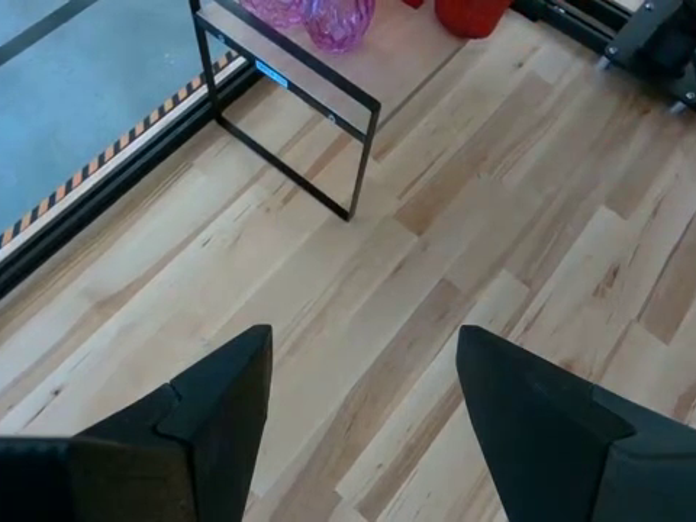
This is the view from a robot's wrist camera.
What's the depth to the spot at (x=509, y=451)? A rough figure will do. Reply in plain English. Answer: The distance from the camera to the spot at (x=509, y=451) is 8 cm.
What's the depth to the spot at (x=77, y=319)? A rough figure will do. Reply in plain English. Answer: The distance from the camera to the spot at (x=77, y=319) is 45 cm.
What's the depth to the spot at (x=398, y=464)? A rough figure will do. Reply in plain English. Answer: The distance from the camera to the spot at (x=398, y=464) is 43 cm.
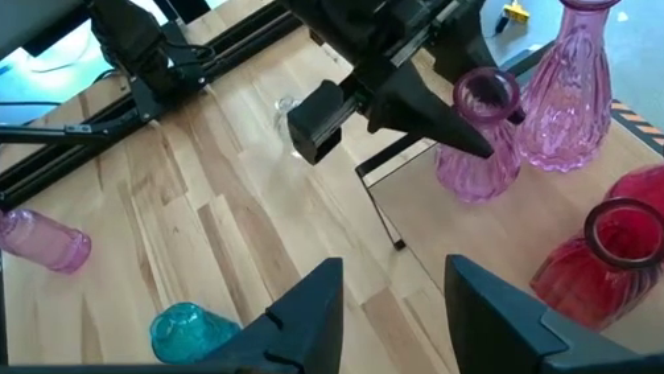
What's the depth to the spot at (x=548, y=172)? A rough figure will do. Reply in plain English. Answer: The distance from the camera to the spot at (x=548, y=172) is 33 cm.
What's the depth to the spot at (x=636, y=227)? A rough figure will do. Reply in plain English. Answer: The distance from the camera to the spot at (x=636, y=227) is 20 cm.
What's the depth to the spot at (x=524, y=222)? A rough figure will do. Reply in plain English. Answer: The distance from the camera to the spot at (x=524, y=222) is 32 cm.
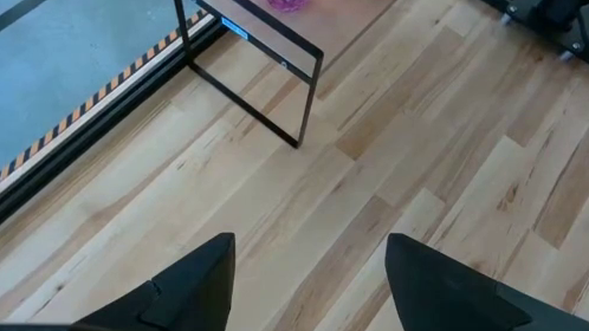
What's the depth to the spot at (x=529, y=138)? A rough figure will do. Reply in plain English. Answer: The distance from the camera to the spot at (x=529, y=138) is 55 cm.
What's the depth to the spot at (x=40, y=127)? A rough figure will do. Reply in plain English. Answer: The distance from the camera to the spot at (x=40, y=127) is 142 cm.
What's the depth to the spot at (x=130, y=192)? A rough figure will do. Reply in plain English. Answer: The distance from the camera to the spot at (x=130, y=192) is 47 cm.
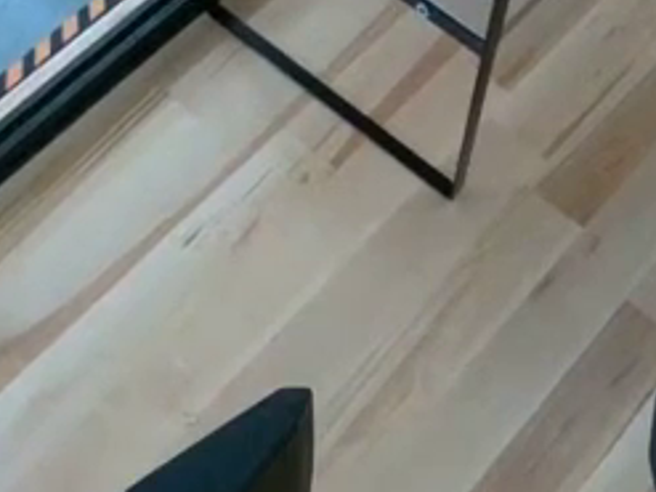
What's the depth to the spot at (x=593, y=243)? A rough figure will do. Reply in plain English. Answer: The distance from the camera to the spot at (x=593, y=243) is 49 cm.
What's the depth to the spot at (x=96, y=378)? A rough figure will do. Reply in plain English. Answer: The distance from the camera to the spot at (x=96, y=378) is 48 cm.
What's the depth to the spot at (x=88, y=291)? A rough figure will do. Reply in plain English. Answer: The distance from the camera to the spot at (x=88, y=291) is 50 cm.
